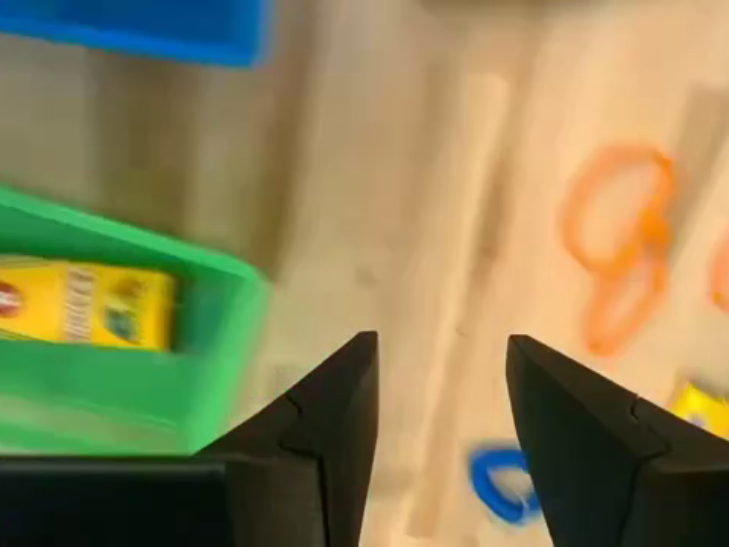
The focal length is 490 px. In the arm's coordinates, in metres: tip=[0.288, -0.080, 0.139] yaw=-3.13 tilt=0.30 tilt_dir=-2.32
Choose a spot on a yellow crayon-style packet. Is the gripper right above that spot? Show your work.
Yellow crayon-style packet: at (22, 297)
Going straight down, the gripper lands at: (363, 282)
Error right in the picture ~ -0.140 m
Error up in the picture ~ 0.002 m
Picture right, in the arm's axes = (cos(yaw), sin(yaw)) = (cos(-3.13), sin(-3.13)) = (-1.000, -0.012)
Picture up, in the arm's axes = (-sin(yaw), cos(yaw)) = (0.012, -1.000)
Move = error right * picture right + error up * picture up = -0.140 * (-1.000, -0.012) + 0.002 * (0.012, -1.000) = (0.140, 0.000) m
New position = tip + move = (0.288, -0.080) + (0.140, 0.000) = (0.428, -0.080) m
Distance to move = sqrt(0.140**2 + 0.000**2) = 0.140 m
Lined up (within 0.02 m)? 0.140 >= 0.02, so no
